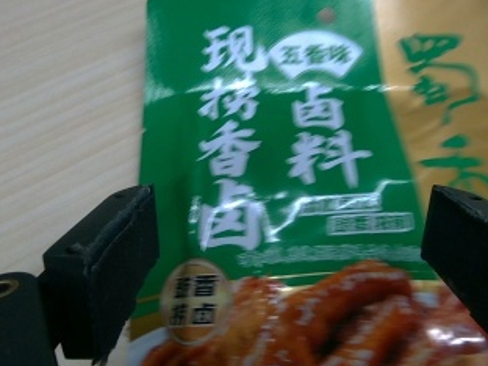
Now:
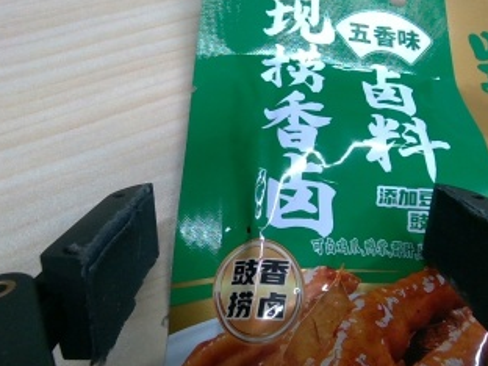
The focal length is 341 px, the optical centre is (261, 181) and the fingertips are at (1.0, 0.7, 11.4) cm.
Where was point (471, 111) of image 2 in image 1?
[395, 117]
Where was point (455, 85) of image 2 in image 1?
[383, 92]
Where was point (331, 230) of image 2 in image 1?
[257, 243]
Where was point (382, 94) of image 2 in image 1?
[311, 112]
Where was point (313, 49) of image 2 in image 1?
[248, 77]
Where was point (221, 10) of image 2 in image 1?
[162, 55]
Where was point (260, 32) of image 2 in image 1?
[198, 69]
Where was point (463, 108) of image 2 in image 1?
[387, 115]
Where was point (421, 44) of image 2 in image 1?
[352, 56]
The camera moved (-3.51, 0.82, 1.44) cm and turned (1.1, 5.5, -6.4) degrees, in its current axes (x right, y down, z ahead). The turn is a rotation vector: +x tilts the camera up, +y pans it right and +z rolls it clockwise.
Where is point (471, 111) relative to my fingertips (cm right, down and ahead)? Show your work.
Match in image 1: (395, 117)
Lens distortion: small
With the camera's turn undone = (395, 117) rotated by (-1.1, -5.5, 6.4) degrees = (364, 139)
Shift in x = 364 - 471 = -107 px
Pixels from centre = 364 - 261 = 103 px
Depth = (focal length * move right - pixels from centre * move ahead) / shift = (341 * (-3.51) - 103 * 1.44) / (-107) = (-1196.91 - 148.32) / (-107) = -1345.23 / (-107) = 12.6 cm
Right of the camera = (x - centre x) * depth / focal length = (471 - 261) * 12.6 / 341 = 7.8 cm
Down from the camera = (y - centre y) * depth / focal length = (111 - 181) * 12.6 / 341 = -2.6 cm
From the fingertips = (right, down, depth) - fingertips = (7.8, -2.6, 12.6) - (1.0, 0.7, 11.4) = (6.8, -3.3, 1.2) cm
Between the fingers? no
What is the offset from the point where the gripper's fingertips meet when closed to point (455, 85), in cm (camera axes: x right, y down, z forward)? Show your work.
Match in image 1: (383, 92)
Lens distortion: small
With the camera's turn undone = (383, 92) rotated by (-1.1, -5.5, 6.4) degrees = (355, 113)
Shift in x = 355 - 455 = -100 px
Pixels from centre = 355 - 261 = 94 px
Depth = (focal length * move right - pixels from centre * move ahead) / shift = (341 * (-3.51) - 94 * 1.44) / (-100) = (-1196.91 - 135.36) / (-100) = -1332.27 / (-100) = 13.3 cm
Right of the camera = (x - centre x) * depth / focal length = (455 - 261) * 13.3 / 341 = 7.6 cm
Down from the camera = (y - centre y) * depth / focal length = (85 - 181) * 13.3 / 341 = -3.7 cm
From the fingertips = (right, down, depth) - fingertips = (7.6, -3.7, 13.3) - (1.0, 0.7, 11.4) = (6.6, -4.4, 1.9) cm
Between the fingers? no
